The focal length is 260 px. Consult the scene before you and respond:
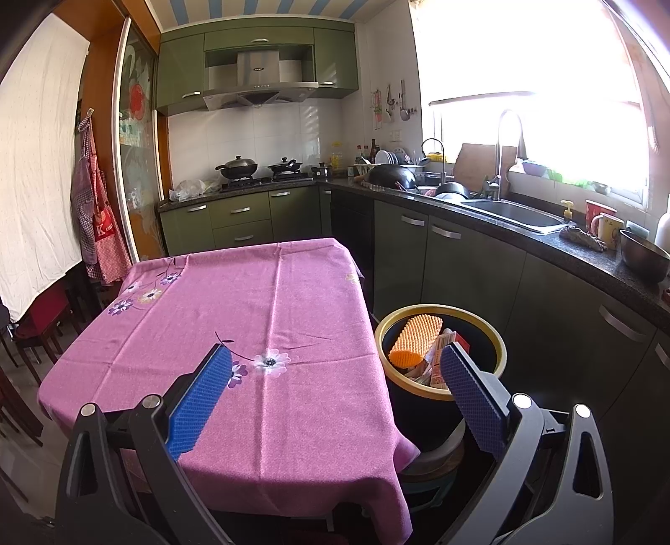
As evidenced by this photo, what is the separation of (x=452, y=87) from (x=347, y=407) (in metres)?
1.766

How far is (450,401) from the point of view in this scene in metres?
0.300

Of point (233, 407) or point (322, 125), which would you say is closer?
point (233, 407)

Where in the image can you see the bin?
(440,356)

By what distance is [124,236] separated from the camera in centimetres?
110.0

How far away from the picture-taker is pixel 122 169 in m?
1.023

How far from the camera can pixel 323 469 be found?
0.185 metres

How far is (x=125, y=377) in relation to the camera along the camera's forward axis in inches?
10.58

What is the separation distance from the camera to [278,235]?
200.3 centimetres

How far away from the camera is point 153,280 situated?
572 millimetres

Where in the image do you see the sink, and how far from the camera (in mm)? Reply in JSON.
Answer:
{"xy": [515, 213], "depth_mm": 844}

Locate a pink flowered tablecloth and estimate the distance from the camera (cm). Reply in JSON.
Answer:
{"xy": [260, 319], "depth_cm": 40.7}

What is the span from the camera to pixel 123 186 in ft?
3.460

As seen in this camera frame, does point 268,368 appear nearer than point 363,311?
Yes

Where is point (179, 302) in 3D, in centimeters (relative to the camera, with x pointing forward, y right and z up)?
(46.3, -31.6, -5.2)

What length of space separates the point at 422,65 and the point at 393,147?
714 millimetres

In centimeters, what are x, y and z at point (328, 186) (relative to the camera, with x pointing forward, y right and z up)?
(173.6, -2.6, 63.8)

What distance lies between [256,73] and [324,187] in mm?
1225

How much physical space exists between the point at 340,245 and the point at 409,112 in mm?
1479

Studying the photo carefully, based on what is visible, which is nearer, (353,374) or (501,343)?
(353,374)
